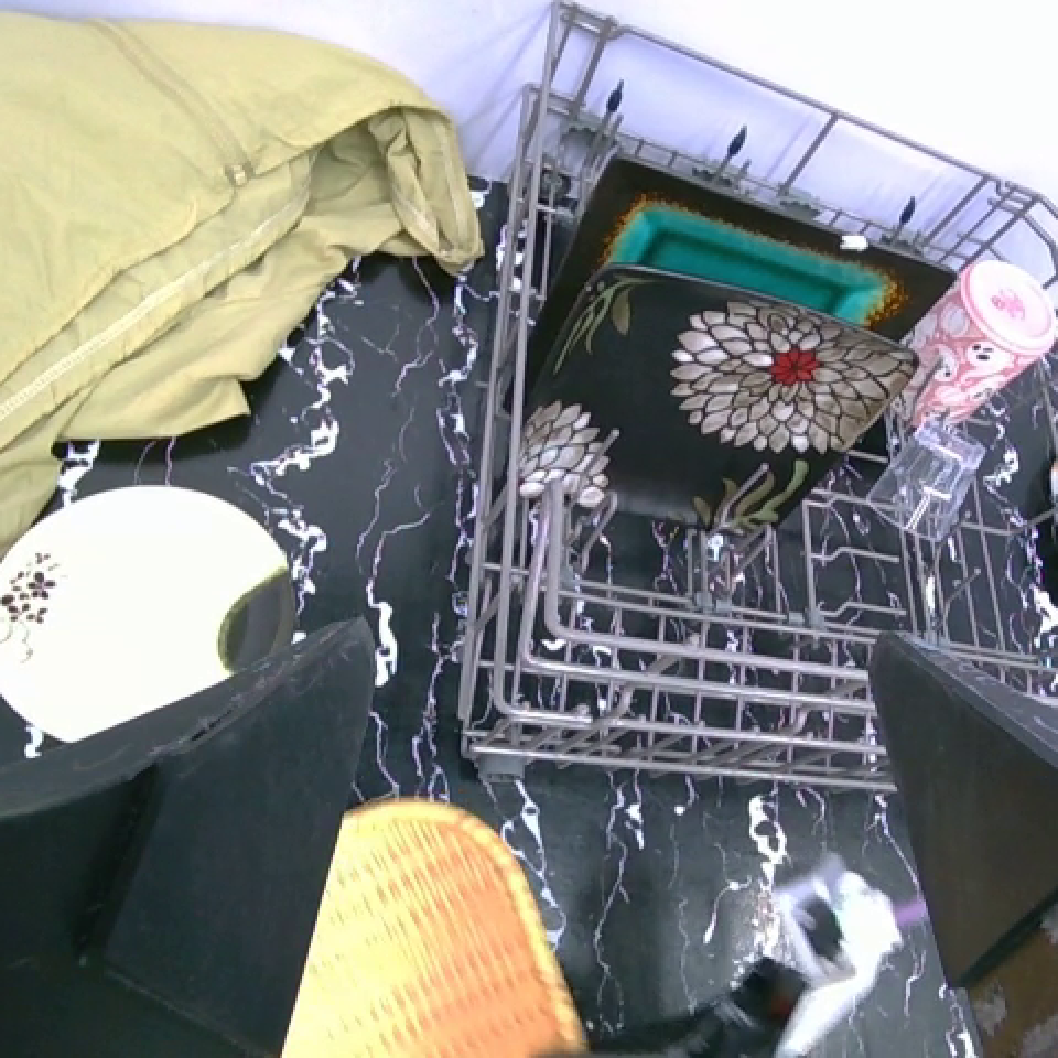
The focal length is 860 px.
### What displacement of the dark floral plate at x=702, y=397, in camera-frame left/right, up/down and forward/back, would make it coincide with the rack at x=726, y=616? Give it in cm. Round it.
Right by 3 cm / down by 14 cm / forward by 11 cm.

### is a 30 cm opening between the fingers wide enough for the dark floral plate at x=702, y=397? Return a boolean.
True

